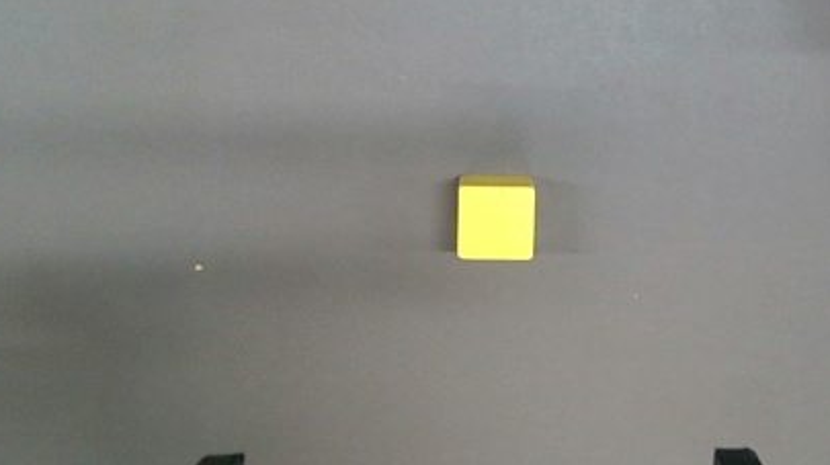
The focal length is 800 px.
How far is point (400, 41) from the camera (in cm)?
54.2
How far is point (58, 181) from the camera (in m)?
0.542
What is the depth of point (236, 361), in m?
0.570
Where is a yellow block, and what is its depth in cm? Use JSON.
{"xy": [494, 203], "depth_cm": 51.6}
